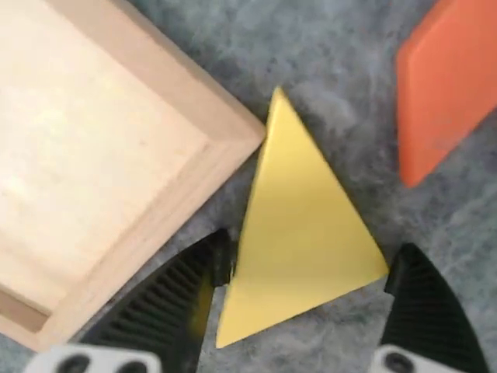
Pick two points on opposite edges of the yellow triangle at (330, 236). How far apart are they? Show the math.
True size ≈ 4.3 cm
Endpoints: (245, 216), (379, 248)
Size in pixels = √((379 - 245)² + (248 - 216)²) = 138 px
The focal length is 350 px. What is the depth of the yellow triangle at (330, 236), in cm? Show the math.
Distance from the camera = focal length · true size / size in pixels = 350 · 4.3 / 138 = 10.9 cm
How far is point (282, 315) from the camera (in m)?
0.125
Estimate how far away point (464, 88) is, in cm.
8.5
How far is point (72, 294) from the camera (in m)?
0.129
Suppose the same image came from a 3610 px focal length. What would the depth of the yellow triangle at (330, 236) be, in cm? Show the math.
Distance from the camera = focal length · true size / size in pixels = 3610 · 4.3 / 138 = 112.5 cm
